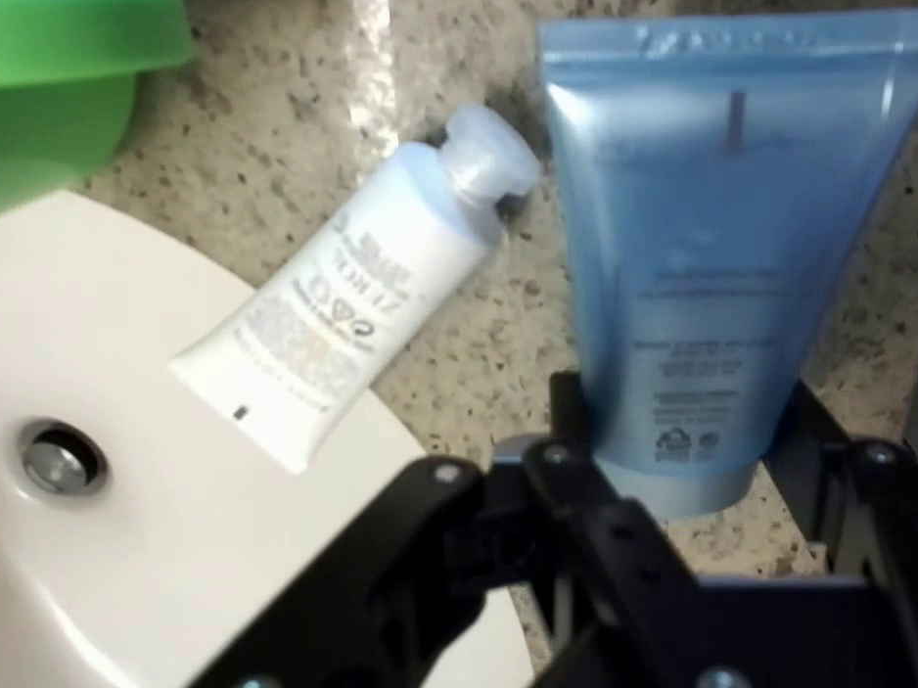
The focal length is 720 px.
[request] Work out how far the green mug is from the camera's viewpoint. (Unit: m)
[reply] around 0.104 m
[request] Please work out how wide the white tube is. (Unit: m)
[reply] around 0.031 m
